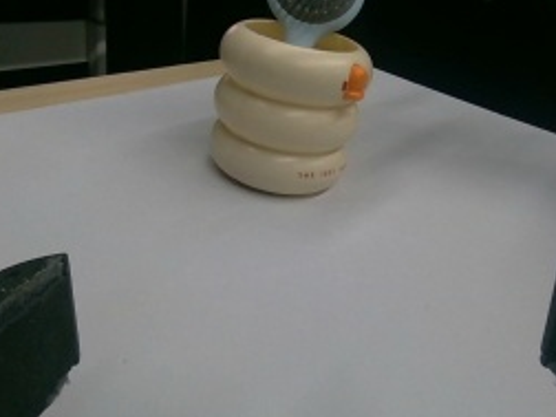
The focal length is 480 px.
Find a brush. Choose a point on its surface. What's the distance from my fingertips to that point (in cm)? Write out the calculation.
Where the fingertips would meet: pixel (307, 272), depth ≈ 11.4 cm
Brush: pixel (314, 3), depth ≈ 29.9 cm
Ahead = object depth - fingertip depth = 29.9 - 11.4 = 18.5 cm
Right of the fingertips ≈ 2.0 cm
Down from the fingertips ≈ -15.6 cm
Distance = √(ahead² + right² + down²) = √(18.5² + 2.0² + (-15.6)²) = 24.3 cm
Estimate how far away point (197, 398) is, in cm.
19.0
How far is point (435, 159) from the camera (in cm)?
45.6
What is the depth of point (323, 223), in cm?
31.8
